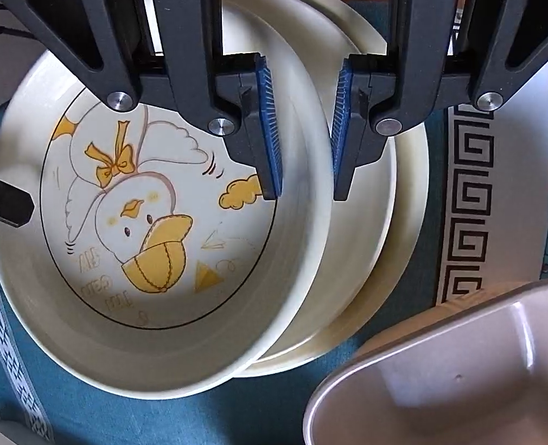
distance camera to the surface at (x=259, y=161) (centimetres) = 9.9
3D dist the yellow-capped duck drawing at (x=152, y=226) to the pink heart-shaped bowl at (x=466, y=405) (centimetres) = 20.9
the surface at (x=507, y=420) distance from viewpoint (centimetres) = 14.5
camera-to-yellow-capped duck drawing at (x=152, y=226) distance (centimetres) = 14.8
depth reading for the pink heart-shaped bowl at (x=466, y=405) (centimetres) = 16.0
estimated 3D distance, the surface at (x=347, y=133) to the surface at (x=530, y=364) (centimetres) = 18.0
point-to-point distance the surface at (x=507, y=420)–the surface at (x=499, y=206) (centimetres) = 13.8
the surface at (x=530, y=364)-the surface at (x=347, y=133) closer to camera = surface at (x=347, y=133)
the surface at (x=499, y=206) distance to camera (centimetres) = 14.3
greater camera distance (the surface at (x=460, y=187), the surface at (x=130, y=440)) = surface at (x=130, y=440)
